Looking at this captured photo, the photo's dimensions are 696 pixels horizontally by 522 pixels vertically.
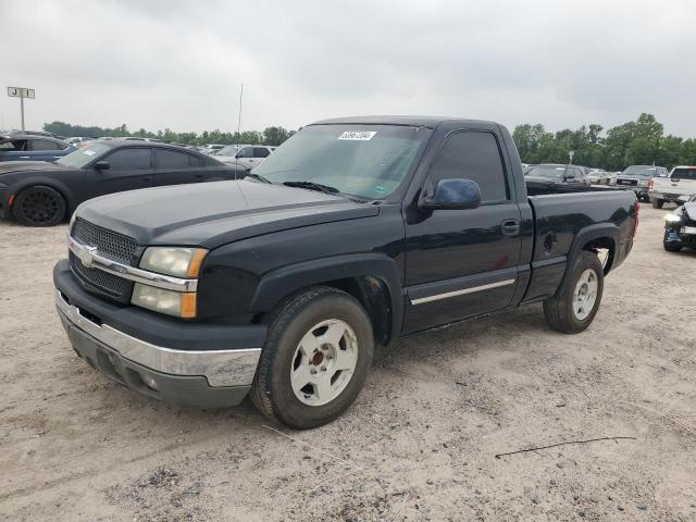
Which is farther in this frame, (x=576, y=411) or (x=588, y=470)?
(x=576, y=411)

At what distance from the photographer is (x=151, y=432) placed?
3084 millimetres

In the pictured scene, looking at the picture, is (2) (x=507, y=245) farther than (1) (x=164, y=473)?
Yes

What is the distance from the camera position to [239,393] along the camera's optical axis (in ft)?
9.34

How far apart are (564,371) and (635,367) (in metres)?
0.67

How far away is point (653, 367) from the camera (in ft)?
14.8

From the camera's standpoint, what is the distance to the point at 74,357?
3975 millimetres

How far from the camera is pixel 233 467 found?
9.23ft

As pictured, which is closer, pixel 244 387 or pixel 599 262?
pixel 244 387

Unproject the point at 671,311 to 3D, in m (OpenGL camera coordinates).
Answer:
(3.56, -0.56, -6.23)

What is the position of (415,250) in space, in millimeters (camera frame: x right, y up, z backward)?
(420, 64, -3492)

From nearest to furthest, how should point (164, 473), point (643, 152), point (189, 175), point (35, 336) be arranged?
point (164, 473) < point (35, 336) < point (189, 175) < point (643, 152)

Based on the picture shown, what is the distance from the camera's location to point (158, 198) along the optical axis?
3.38 meters

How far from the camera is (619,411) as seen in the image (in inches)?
144

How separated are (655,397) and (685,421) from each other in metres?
0.35

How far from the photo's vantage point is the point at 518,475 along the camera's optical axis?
9.41ft

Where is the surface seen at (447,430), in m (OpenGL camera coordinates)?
(0.58, -0.98, -3.29)

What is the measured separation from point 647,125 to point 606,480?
76977 mm

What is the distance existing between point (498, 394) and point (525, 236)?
120cm

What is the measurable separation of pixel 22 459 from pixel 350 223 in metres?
2.04

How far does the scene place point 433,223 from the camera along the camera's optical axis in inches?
141

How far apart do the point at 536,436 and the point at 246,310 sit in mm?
1834

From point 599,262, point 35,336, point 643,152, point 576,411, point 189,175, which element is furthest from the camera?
point 643,152
